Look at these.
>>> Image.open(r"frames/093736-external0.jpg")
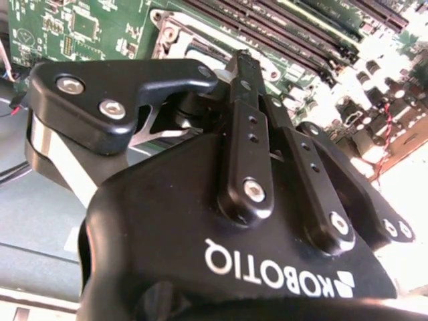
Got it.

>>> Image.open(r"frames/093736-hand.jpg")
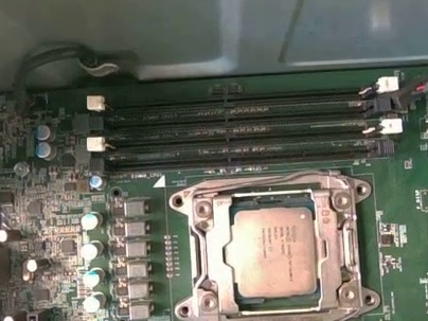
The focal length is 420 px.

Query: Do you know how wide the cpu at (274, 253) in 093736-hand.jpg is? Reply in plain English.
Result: Somewhere near 4.4 centimeters.
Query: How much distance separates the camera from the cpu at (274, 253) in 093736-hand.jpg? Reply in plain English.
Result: Looks like 20.6 centimeters.
